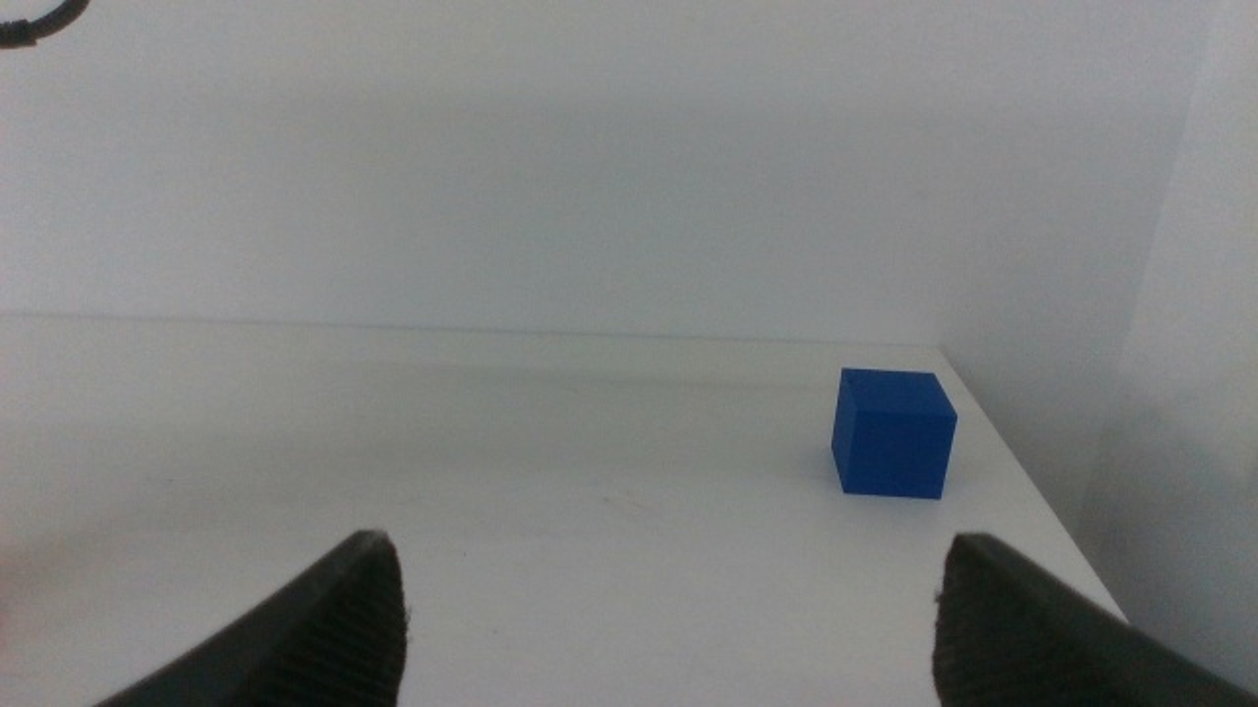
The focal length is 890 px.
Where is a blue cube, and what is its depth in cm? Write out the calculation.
Pixel: (893, 415)
Endpoints: (890, 496), (898, 372)
Size in pixels = √((898 - 890)² + (496 - 372)²) = 124 px
True size ≈ 7.1 cm
Depth = focal length · true size / size in pixels = 890 · 7.1 / 124 = 51.0 cm
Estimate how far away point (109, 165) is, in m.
0.65
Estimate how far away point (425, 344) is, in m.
0.65
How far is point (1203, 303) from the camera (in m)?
0.60
